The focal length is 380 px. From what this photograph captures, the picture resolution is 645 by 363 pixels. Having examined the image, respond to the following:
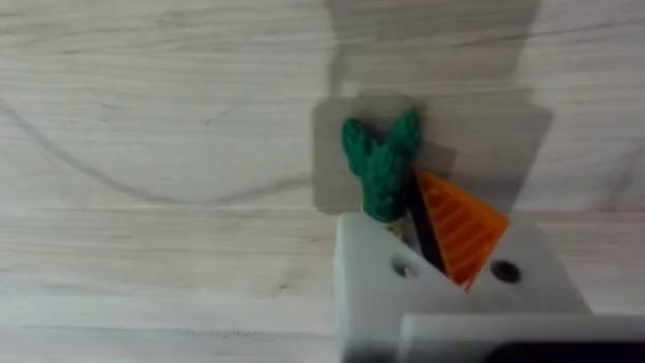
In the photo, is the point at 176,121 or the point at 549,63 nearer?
the point at 549,63

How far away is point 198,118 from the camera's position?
0.500 ft

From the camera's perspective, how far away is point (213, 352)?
0.845 ft

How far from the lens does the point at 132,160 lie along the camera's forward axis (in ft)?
0.546

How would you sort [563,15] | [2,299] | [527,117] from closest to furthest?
[563,15]
[527,117]
[2,299]

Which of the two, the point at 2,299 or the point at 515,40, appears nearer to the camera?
the point at 515,40

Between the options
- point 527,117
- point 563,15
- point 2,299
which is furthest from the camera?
point 2,299

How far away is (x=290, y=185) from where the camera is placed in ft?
0.556

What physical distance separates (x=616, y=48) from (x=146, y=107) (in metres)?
0.170

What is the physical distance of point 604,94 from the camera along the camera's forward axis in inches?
5.45

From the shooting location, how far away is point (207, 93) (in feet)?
0.478

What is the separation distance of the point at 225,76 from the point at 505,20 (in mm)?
98

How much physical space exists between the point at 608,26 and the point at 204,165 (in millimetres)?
157

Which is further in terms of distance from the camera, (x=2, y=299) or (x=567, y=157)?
(x=2, y=299)

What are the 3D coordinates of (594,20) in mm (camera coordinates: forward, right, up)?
(125, 88, 52)

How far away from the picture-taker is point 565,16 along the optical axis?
4.88 inches

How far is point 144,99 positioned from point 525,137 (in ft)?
0.489

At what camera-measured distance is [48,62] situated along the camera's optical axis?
142mm

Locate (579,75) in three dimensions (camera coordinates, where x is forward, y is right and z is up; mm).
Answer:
(135, 90, 37)

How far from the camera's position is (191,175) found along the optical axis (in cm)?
17.0

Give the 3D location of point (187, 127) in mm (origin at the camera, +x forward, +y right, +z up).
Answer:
(155, -55, 22)

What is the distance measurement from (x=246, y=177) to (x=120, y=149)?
2.15 inches
